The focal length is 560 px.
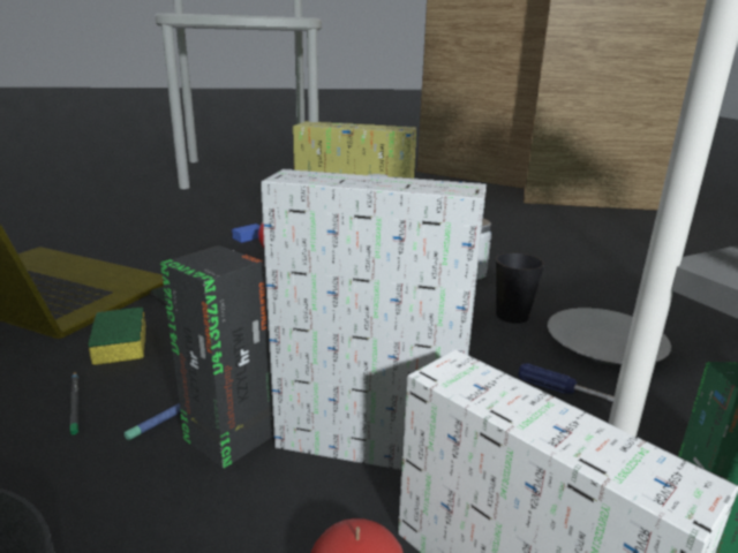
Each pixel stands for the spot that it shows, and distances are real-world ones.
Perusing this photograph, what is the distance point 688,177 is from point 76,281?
3.087 feet

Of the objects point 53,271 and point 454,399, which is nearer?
point 454,399

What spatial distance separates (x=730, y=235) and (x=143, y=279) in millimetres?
1302

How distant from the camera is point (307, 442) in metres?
0.590

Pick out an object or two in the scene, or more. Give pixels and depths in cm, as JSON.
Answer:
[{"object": "cup", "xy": [517, 286], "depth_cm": 84.9}, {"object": "laptop", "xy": [63, 288], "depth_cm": 93.6}, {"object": "box", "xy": [220, 350], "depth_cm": 52.5}, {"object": "sponge", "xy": [118, 335], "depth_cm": 75.4}]

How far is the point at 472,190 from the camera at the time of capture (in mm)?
474

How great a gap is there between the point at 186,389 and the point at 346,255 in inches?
8.98

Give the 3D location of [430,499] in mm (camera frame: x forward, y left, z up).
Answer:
(454, -50, -182)

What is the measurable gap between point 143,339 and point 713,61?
2.402 feet

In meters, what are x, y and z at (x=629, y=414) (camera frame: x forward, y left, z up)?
(0.410, -0.191, -0.101)

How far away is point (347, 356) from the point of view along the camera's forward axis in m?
0.538

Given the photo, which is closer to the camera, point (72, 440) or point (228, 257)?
point (228, 257)

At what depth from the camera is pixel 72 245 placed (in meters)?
1.161

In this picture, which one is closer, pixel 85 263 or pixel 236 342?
pixel 236 342

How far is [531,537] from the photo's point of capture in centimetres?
38.4

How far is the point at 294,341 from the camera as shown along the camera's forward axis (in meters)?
0.545

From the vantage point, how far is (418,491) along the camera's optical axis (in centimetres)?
46.4

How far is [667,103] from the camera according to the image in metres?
1.405
